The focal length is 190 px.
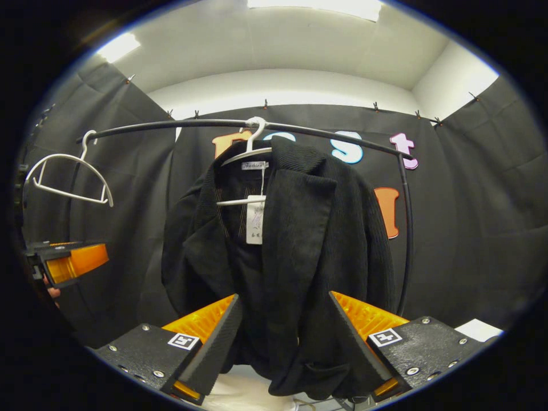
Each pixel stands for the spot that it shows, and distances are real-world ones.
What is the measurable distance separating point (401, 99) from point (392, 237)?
1.802 m

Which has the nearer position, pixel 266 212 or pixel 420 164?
pixel 266 212

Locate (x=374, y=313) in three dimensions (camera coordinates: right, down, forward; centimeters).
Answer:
(6.4, 7.8, 8.4)

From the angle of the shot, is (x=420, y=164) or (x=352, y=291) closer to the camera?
(x=352, y=291)

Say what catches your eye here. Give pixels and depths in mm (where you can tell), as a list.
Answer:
- black rail (170, 124): 328 mm
- black jacket (284, 257): 209 mm
- white hanger (249, 149)

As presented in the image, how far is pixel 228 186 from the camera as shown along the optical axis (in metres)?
0.370

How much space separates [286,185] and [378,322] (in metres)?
0.206

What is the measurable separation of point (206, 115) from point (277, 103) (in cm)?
58.6

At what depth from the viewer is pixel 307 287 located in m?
0.187

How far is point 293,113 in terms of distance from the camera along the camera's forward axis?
111.2 cm

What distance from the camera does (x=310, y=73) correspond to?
1.439 m

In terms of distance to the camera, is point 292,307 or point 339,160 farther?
point 339,160

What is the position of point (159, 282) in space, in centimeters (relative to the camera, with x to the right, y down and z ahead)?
(-73.7, 55.0, 89.7)

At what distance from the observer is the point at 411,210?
39.0cm

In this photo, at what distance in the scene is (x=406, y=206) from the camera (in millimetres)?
402

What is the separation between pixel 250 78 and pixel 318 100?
0.708 m

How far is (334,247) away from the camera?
0.699 ft

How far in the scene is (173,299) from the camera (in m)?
0.297
